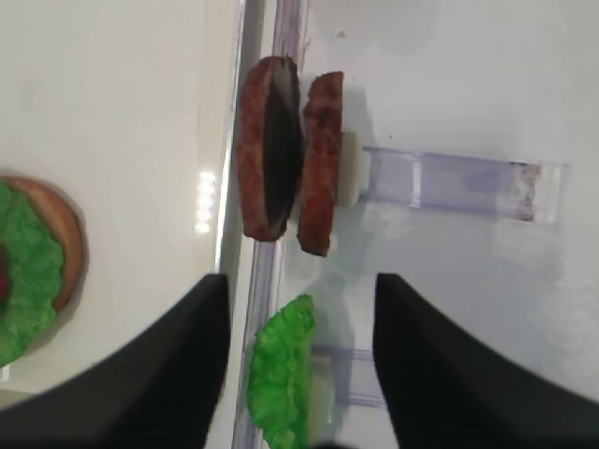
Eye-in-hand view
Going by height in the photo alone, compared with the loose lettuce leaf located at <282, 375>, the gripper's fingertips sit higher.
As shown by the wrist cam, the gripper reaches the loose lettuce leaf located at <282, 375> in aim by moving down.
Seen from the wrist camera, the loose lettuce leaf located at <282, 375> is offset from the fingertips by 0.4 inches to the left.
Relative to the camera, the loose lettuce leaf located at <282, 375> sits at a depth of 11.0 inches.
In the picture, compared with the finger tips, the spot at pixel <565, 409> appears lower.
